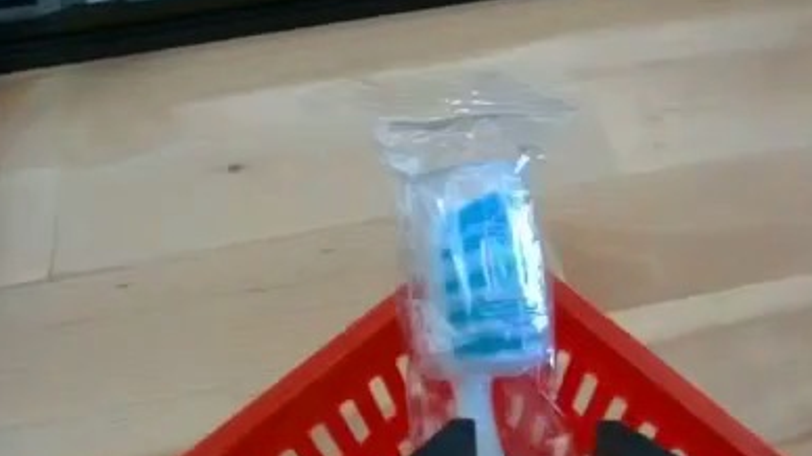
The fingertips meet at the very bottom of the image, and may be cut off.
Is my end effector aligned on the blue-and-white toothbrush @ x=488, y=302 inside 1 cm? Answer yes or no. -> no
